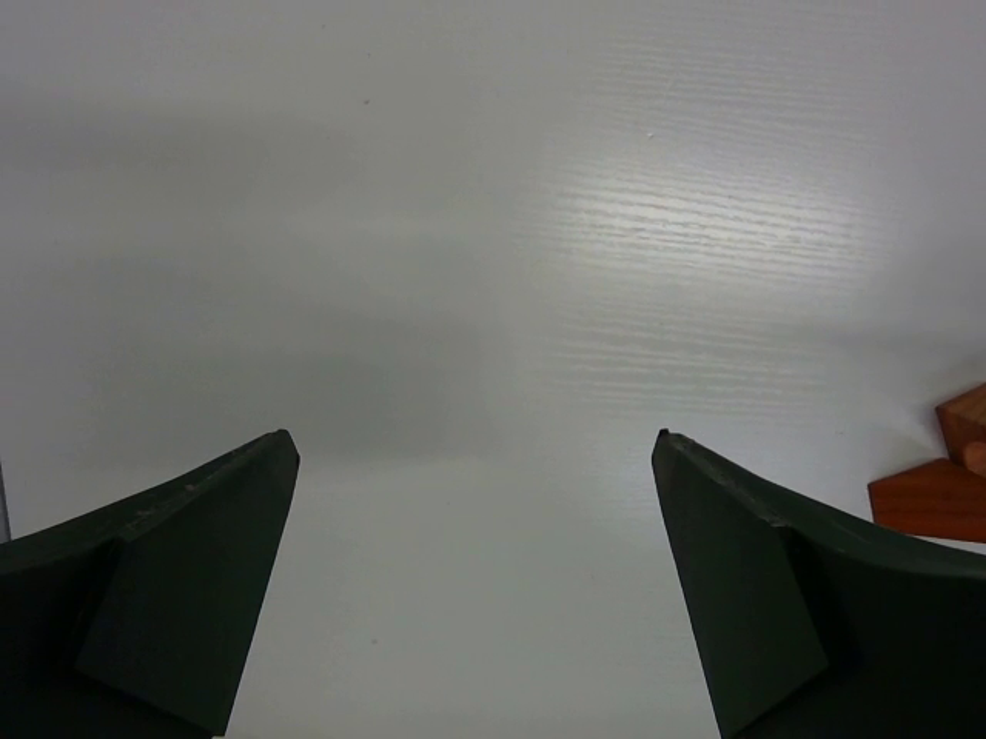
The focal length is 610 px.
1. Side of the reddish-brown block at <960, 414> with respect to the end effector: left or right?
right
